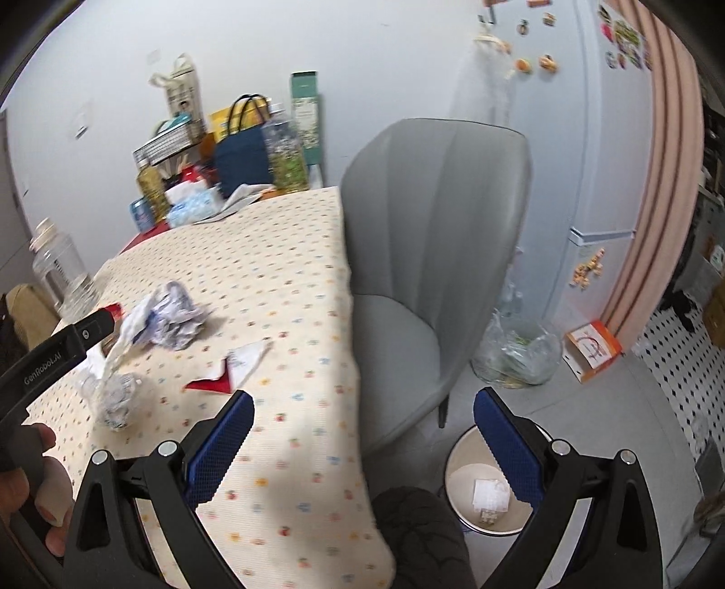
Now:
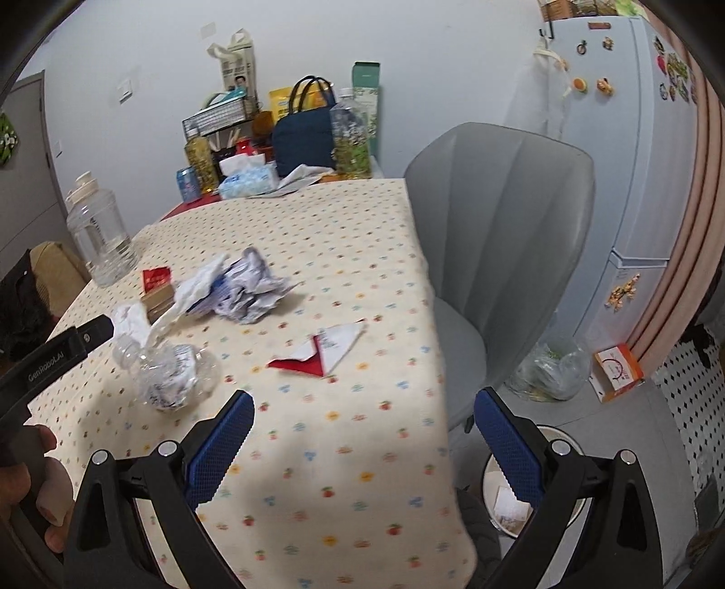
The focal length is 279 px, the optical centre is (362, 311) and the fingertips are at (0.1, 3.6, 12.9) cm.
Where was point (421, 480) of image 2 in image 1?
[310, 486]
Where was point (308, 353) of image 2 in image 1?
[218, 373]
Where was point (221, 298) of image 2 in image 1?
[156, 329]
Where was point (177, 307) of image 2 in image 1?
[122, 341]
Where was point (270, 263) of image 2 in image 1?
[203, 289]
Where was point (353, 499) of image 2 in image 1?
[251, 501]
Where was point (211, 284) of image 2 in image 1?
[146, 318]
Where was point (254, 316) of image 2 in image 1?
[183, 342]
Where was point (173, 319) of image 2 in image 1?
[123, 351]
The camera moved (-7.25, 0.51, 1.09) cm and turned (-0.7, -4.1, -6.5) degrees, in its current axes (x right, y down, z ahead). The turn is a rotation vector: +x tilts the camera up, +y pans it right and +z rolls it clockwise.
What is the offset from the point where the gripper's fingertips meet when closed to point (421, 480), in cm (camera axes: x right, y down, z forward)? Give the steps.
Match in image 1: (310, 486)
Lens distortion: too large to triangulate
Estimated depth ≈ 14.6 cm
Right of the camera ≈ 3.7 cm
Down from the camera ≈ 10.4 cm
Offset = (right, down, depth) − fingertips = (3.7, 10.4, 14.6) − (0.1, 3.6, 12.9) = (3.6, 6.8, 1.7) cm
Is that point where the fingertips would close? no
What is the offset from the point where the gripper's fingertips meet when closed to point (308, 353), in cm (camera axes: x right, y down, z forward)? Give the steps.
Match in image 1: (218, 373)
Lens distortion: too large to triangulate
Estimated depth ≈ 21.7 cm
Right of the camera ≈ -4.3 cm
Down from the camera ≈ 3.4 cm
Offset = (right, down, depth) − fingertips = (-4.3, 3.4, 21.7) − (0.1, 3.6, 12.9) = (-4.4, -0.2, 8.8) cm
Is that point where the fingertips would close? no
